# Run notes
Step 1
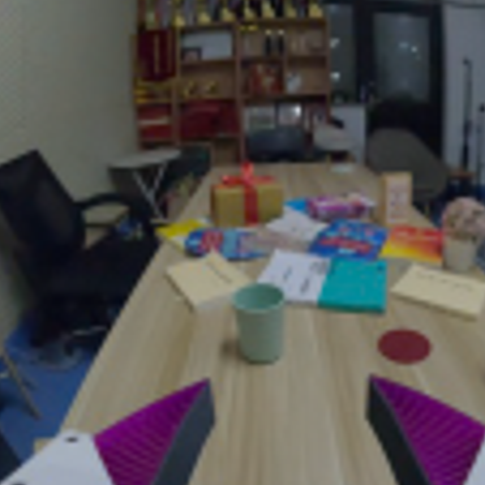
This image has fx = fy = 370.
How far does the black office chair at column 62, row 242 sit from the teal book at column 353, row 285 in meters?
roughly 1.43 metres

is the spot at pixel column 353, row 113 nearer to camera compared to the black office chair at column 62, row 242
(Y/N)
N

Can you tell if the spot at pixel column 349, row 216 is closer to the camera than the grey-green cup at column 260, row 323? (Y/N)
N

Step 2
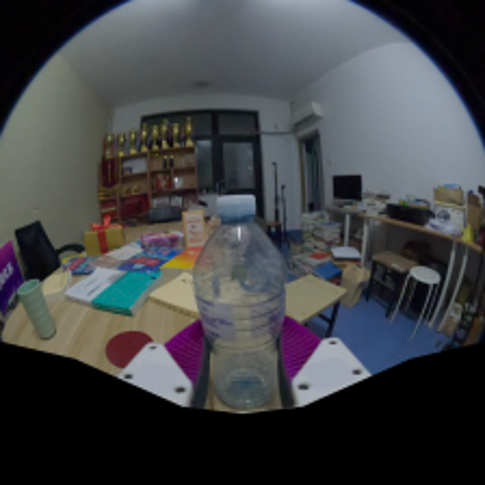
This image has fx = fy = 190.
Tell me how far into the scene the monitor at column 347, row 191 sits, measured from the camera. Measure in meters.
roughly 2.31 metres

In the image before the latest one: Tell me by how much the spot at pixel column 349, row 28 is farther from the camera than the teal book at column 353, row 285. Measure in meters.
roughly 2.55 metres

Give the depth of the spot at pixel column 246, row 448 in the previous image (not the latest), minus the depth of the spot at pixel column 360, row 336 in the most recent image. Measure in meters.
-0.64 metres

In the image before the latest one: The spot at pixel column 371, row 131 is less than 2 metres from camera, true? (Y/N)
N

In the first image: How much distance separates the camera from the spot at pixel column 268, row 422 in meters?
roughly 0.46 metres

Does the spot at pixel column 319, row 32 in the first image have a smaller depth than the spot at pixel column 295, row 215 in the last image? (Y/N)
Y

